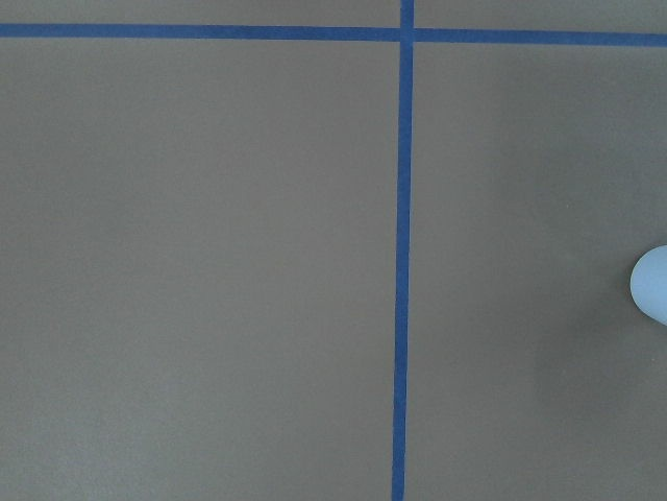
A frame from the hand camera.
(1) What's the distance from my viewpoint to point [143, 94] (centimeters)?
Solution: Approximately 35.9 centimeters.
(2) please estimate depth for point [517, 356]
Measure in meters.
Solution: Approximately 0.374 meters.
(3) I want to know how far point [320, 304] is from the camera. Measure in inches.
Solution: Approximately 14.5 inches.
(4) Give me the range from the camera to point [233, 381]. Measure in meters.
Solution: Approximately 0.372 meters.
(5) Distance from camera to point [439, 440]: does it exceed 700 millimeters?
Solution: Nope.
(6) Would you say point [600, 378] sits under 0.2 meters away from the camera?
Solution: Nope.
